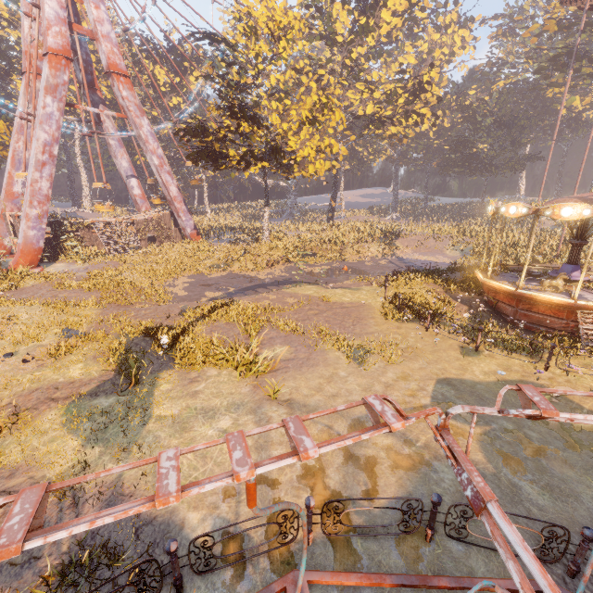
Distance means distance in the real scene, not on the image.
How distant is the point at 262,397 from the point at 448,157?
6055 cm

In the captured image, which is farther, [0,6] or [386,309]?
[0,6]

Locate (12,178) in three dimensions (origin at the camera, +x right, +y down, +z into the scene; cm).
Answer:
(-2501, -1040, 2611)

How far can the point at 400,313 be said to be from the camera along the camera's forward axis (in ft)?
44.6

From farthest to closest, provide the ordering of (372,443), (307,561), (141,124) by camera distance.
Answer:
(141,124), (372,443), (307,561)

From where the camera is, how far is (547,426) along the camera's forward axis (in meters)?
7.36

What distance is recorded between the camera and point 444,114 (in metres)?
50.4

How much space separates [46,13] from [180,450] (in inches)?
1344

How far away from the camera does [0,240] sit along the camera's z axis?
2656 cm

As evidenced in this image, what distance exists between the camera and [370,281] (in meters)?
20.6

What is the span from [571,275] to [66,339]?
22614 millimetres

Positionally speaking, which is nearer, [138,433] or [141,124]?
[138,433]

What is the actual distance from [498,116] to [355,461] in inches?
2535

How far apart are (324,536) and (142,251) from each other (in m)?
28.8

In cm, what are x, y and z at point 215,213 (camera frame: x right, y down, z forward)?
(-2037, -2084, 7450)

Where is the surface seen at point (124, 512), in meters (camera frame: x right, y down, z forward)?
(-0.64, 0.81, 1.11)

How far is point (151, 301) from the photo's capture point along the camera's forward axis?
1689 centimetres

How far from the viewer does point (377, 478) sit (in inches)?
237

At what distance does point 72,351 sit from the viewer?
1049 centimetres

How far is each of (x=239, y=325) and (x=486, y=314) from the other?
1209 centimetres

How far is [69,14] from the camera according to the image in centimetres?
2616

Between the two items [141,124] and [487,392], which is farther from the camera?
[141,124]

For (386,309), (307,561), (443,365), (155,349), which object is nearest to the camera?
(307,561)
